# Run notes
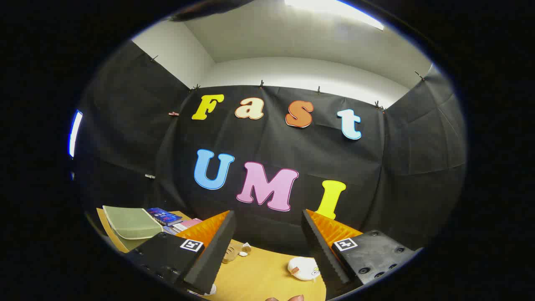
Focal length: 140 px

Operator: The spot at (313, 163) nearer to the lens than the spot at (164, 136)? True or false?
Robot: true
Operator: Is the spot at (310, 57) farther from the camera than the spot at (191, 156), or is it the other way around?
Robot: spot at (310, 57)
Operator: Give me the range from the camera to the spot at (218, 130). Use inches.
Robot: 39.8
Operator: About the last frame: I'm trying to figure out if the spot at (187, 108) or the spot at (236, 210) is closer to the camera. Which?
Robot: spot at (236, 210)
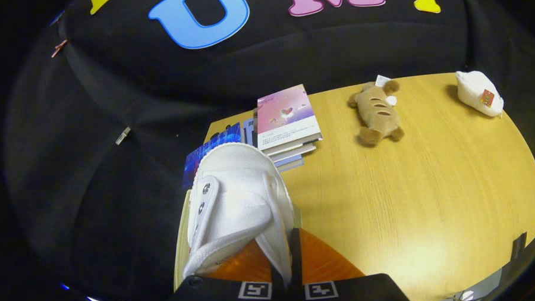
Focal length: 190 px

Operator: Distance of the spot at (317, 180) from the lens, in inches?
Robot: 17.9
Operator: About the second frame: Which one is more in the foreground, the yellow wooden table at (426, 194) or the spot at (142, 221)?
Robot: yellow wooden table at (426, 194)
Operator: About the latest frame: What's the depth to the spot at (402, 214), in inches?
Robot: 12.3
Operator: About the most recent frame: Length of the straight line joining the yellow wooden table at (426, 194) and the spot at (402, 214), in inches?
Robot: 3.0
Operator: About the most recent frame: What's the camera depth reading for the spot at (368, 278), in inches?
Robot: 2.4
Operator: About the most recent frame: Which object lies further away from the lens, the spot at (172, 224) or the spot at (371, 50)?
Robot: spot at (172, 224)
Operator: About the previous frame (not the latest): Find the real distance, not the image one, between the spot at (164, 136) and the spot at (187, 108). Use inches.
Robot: 16.4
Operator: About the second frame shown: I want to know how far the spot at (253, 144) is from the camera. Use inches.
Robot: 22.0
